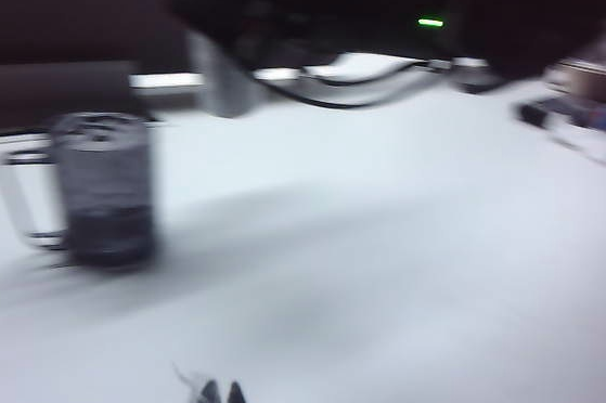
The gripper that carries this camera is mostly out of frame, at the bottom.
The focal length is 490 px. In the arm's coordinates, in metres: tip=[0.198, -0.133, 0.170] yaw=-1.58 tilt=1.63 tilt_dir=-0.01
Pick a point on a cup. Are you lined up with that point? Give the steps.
Cup: pixel (105, 187)
Going straight down, the gripper lands: below the image
Offset right in the image ≈ -0.101 m
Offset up in the image ≈ 0.239 m
Image right, in the arm's axes = (cos(yaw), sin(yaw)) = (cos(-1.58), sin(-1.58)) = (-0.009, -1.000)
Image up, in the arm's axes = (-sin(yaw), cos(yaw)) = (1.000, -0.009)
Move = offset right · image right + offset up · image up = -0.101 · (-0.009, -1.000) + 0.239 · (1.000, -0.009) = (0.240, 0.099) m
Goal = tip + move = (0.198, -0.133) + (0.240, 0.099) = (0.438, -0.034) m
Length of the move = √(0.240² + 0.099²) = 0.260 m
Lined up (within 0.02 m)? 0.260 ≥ 0.02, so no
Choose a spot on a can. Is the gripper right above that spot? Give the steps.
Can: pixel (224, 78)
Going straight down, the gripper lands: below the image
Offset right in the image ≈ -0.029 m
Offset up in the image ≈ 0.340 m
Image right, in the arm's axes = (cos(yaw), sin(yaw)) = (cos(-1.58), sin(-1.58)) = (-0.009, -1.000)
Image up, in the arm's axes = (-sin(yaw), cos(yaw)) = (1.000, -0.009)
Move = offset right · image right + offset up · image up = -0.029 · (-0.009, -1.000) + 0.340 · (1.000, -0.009) = (0.340, 0.026) m
Goal = tip + move = (0.198, -0.133) + (0.340, 0.026) = (0.538, -0.107) m
Length of the move = √(0.340² + 0.026²) = 0.341 m
Lined up (within 0.02 m)? 0.341 ≥ 0.02, so no
